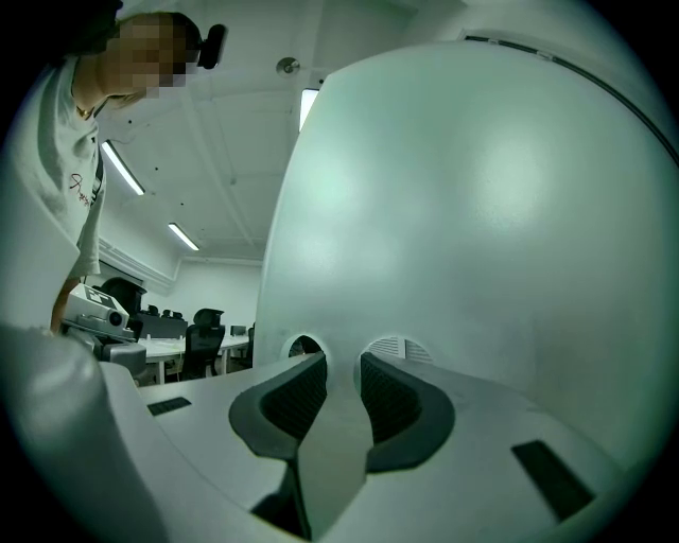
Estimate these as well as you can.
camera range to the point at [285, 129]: 1.82 metres.
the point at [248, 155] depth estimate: 2.13 metres.
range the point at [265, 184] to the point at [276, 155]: 0.72 metres.
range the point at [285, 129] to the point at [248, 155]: 0.82 metres.
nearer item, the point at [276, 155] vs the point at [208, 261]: The point at [276, 155].
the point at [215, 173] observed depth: 2.17 metres.
